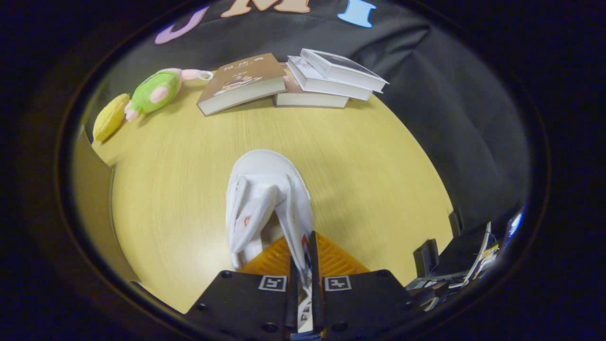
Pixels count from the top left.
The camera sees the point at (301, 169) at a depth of 21.9 centimetres.
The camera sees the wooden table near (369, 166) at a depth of 25.5 centimetres.
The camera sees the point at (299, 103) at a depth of 28.2 centimetres.
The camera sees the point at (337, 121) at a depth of 29.6 centimetres.
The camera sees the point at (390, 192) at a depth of 23.6 centimetres.
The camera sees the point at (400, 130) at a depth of 35.6 centimetres.
